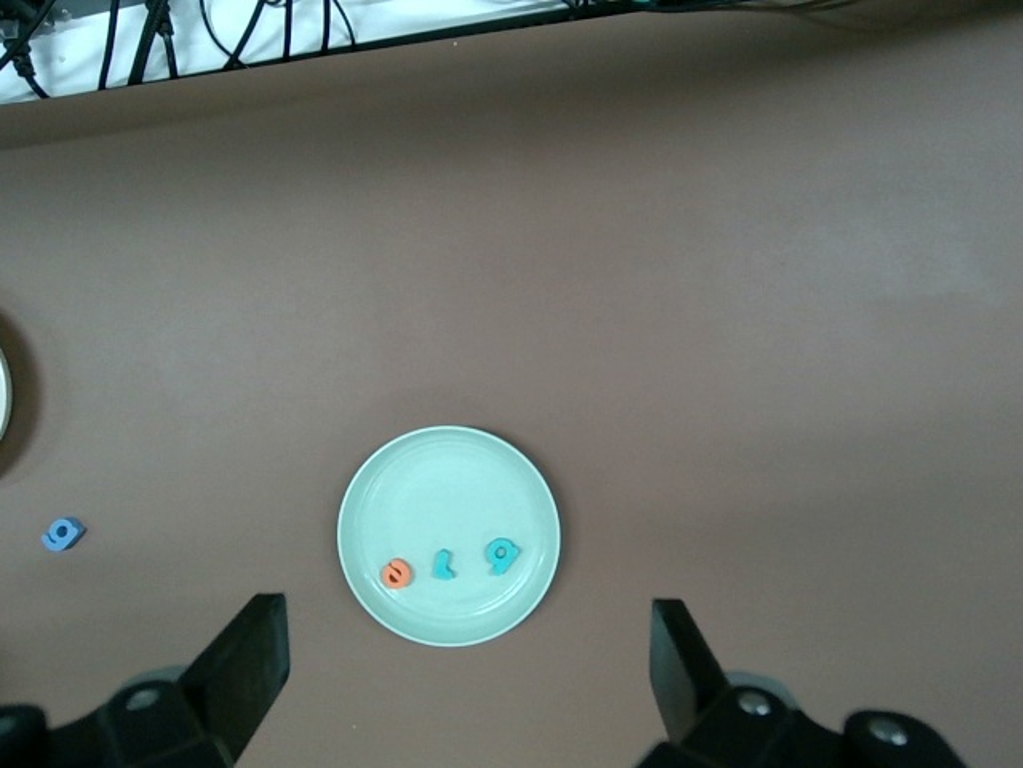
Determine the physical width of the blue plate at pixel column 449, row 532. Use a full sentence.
The blue plate at pixel column 449, row 532 measures 198 millimeters across.
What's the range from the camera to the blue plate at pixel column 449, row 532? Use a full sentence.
The estimated depth of the blue plate at pixel column 449, row 532 from the camera is 570 millimeters.
